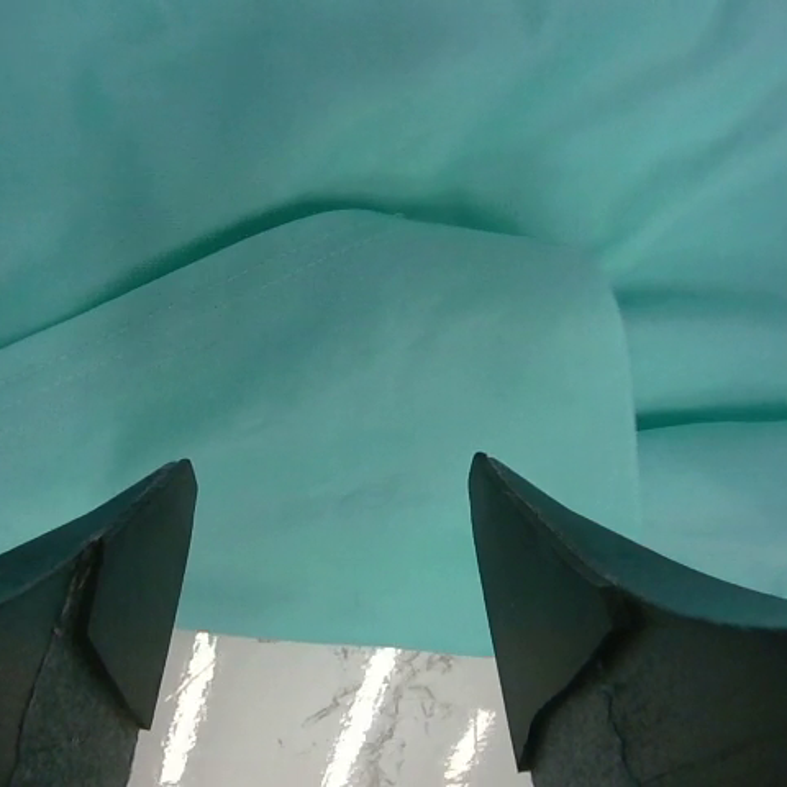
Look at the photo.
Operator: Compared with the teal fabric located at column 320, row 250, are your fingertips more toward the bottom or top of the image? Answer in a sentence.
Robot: The fingertips are nearer the bottom of the image than the teal fabric located at column 320, row 250.
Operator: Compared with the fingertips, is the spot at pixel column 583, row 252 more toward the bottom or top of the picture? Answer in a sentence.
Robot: The spot at pixel column 583, row 252 is closer to the top edge than the fingertips.
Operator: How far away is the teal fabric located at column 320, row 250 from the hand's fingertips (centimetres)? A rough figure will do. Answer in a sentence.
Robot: Distance from the claw tips to the teal fabric is estimated at 9 cm.
